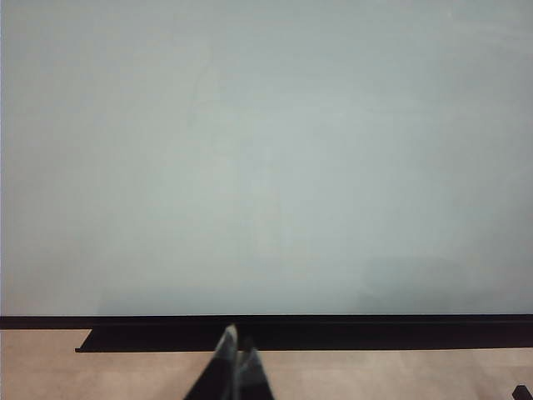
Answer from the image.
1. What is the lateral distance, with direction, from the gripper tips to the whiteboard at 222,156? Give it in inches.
From here, 2.5 in to the left.
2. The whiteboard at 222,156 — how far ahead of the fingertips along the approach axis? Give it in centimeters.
41.8 cm more.
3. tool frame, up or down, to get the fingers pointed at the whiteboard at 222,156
Go down.
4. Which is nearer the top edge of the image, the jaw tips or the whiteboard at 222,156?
The whiteboard at 222,156 is closer to the top edge than the jaw tips.
